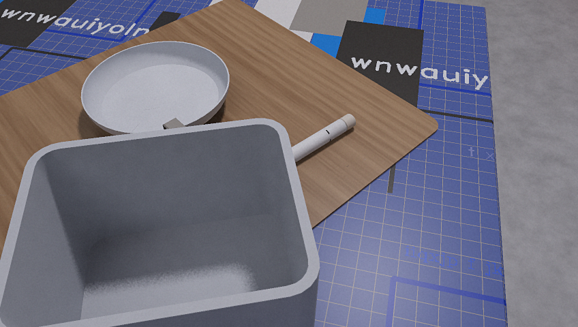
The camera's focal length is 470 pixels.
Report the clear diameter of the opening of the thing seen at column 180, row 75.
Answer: 0.108 m
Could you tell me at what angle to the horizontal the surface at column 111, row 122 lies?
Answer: 2 deg
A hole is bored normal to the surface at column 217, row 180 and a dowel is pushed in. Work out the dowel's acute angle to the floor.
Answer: 0 deg
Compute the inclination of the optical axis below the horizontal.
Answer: 48 deg
